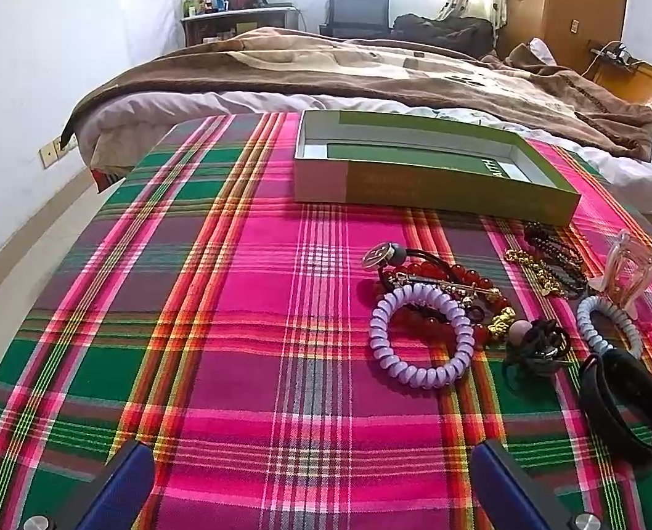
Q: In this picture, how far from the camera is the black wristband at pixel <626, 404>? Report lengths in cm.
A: 15.2
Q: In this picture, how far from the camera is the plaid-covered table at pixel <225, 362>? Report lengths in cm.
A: 16.8
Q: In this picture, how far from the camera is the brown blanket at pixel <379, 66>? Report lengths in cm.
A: 107.8
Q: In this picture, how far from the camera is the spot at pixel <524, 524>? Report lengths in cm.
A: 6.5
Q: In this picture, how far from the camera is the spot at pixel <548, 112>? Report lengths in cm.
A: 96.8
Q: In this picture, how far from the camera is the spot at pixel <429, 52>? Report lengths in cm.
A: 174.7
